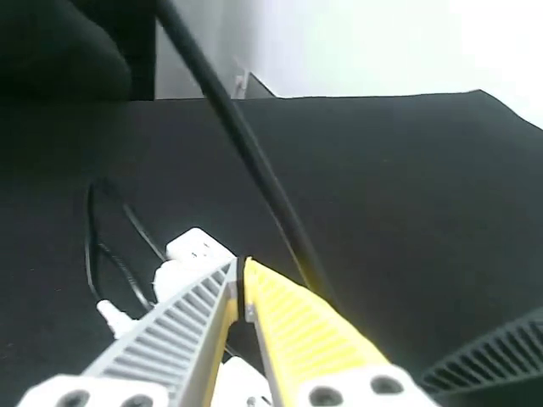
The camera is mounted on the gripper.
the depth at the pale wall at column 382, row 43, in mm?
It's roughly 804 mm from the lens.
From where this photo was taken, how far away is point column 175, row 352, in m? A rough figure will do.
Roughly 0.08 m.
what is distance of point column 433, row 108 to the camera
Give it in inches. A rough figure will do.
23 in.
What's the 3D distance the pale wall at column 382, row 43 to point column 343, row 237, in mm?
612 mm or so.
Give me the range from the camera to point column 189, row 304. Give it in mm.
I'd say 100 mm.
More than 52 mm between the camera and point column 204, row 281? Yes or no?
Yes
